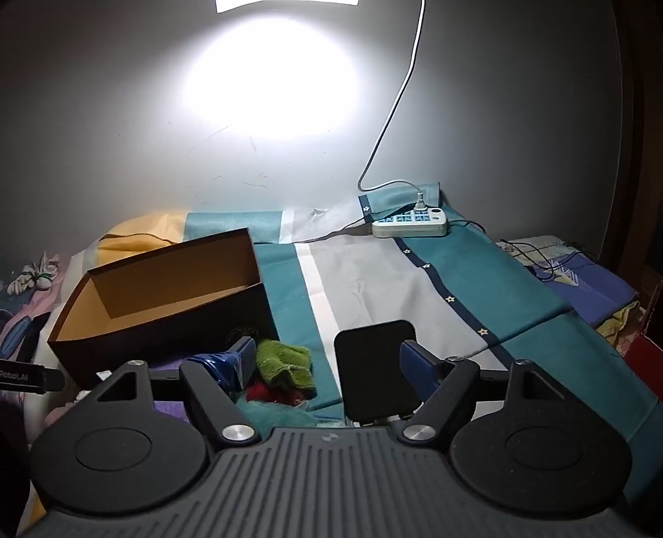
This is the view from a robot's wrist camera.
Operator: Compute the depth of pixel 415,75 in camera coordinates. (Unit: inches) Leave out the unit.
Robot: 25.1
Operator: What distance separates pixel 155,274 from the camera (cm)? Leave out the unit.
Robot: 48.6
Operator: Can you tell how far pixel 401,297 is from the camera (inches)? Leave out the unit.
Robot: 18.6
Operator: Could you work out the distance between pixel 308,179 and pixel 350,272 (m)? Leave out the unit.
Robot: 0.295
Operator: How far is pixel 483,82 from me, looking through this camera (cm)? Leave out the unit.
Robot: 66.5
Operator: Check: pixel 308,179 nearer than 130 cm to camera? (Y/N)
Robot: Y
